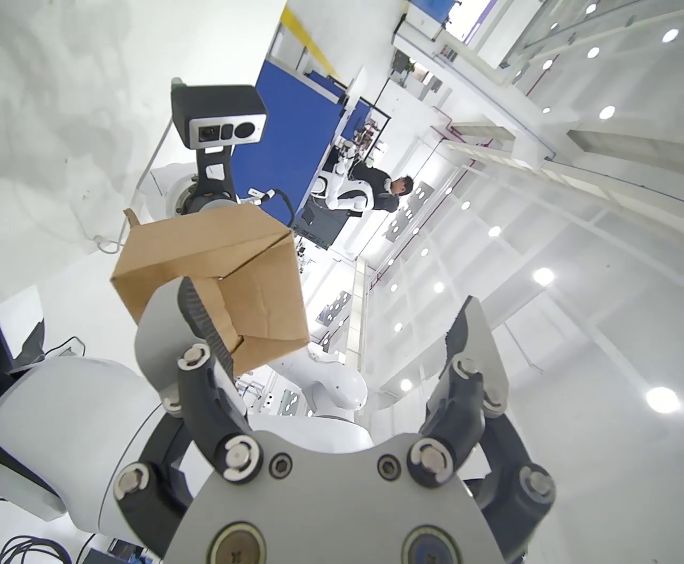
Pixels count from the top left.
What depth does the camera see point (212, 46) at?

About 33.9 centimeters from the camera.

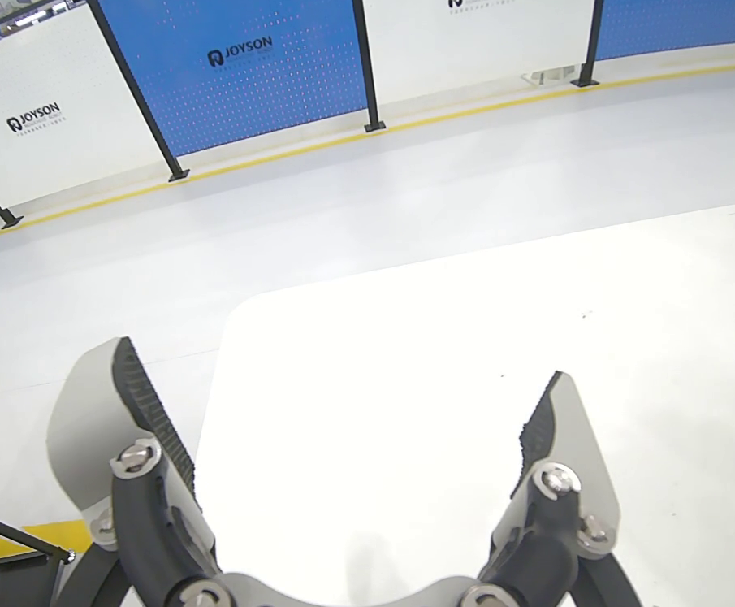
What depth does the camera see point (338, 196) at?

About 218.0 centimeters from the camera.

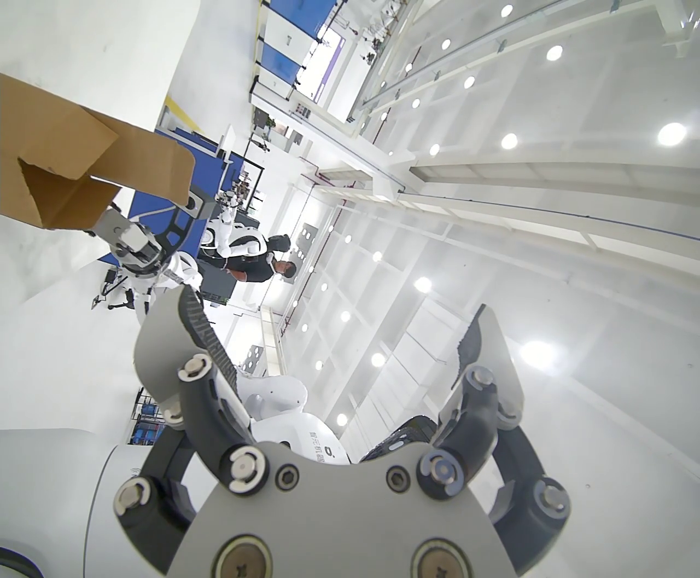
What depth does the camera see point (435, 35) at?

About 557.2 centimeters from the camera.

